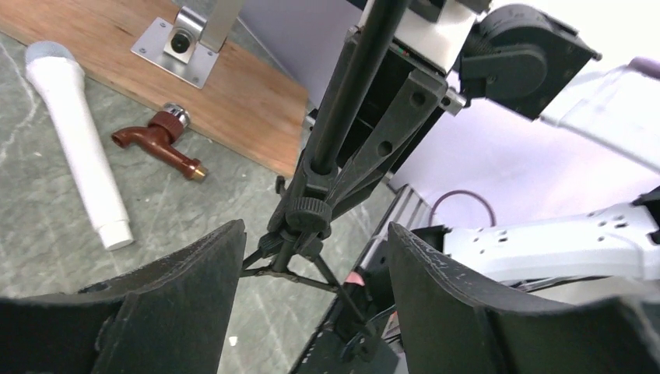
Were the white microphone exchanged with an item placed at the very middle of the picture, in which direction, right or left, would the item be carried?
Answer: left
After flipping this image so top swaps with bottom, is the white microphone on the left or right?
Answer: left
